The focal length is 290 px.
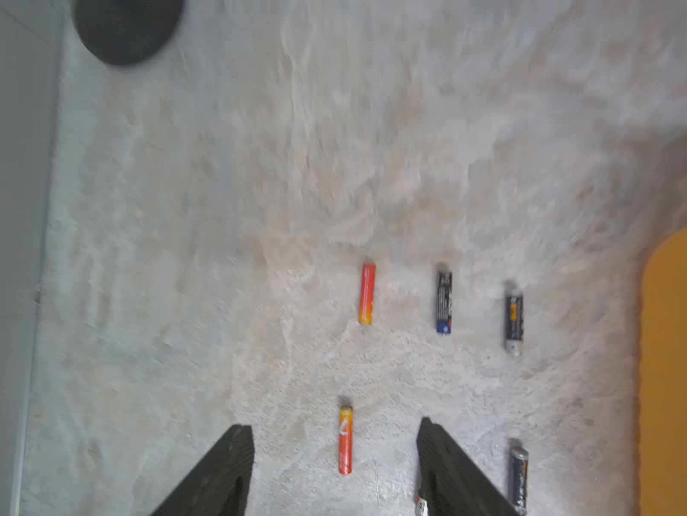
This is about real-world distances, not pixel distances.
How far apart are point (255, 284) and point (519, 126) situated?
23.0 cm

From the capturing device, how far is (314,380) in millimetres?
221

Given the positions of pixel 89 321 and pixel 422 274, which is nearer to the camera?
pixel 422 274

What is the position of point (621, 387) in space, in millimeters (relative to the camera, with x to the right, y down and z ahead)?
(183, 79, 189)

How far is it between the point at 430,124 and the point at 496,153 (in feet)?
0.174

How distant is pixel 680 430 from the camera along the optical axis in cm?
15.0

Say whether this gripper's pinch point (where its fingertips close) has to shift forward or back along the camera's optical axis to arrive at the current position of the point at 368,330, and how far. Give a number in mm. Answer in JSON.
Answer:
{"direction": "forward", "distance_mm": 125}

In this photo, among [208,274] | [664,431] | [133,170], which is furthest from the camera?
[133,170]

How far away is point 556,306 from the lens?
19.9 cm

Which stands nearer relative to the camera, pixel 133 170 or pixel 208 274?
pixel 208 274

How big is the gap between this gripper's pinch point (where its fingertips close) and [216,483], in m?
0.041

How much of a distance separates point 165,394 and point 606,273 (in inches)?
13.64

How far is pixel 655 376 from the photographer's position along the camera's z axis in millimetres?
171

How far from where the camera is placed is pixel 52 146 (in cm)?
29.0

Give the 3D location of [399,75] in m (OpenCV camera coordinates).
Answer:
(0.045, -0.135, 0.234)

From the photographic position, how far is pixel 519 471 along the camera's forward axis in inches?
7.31

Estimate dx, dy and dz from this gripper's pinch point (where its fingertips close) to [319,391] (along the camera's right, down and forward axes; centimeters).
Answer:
(-1.7, 4.3, 12.6)

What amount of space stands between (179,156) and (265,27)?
13.1 cm

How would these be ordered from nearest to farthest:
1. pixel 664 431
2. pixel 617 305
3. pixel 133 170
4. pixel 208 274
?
pixel 664 431 → pixel 617 305 → pixel 208 274 → pixel 133 170

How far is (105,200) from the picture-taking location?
269 mm

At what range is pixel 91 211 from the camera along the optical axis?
0.271 m

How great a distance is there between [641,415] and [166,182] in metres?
0.388

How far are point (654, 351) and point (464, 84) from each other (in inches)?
8.09

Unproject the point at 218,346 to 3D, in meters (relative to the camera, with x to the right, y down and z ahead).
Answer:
(-0.104, 0.069, 0.236)

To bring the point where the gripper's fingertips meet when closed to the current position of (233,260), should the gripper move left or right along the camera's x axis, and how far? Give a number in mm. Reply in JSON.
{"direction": "left", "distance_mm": 91}

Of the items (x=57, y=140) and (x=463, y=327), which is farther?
(x=57, y=140)

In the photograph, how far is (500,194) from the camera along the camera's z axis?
0.213 meters
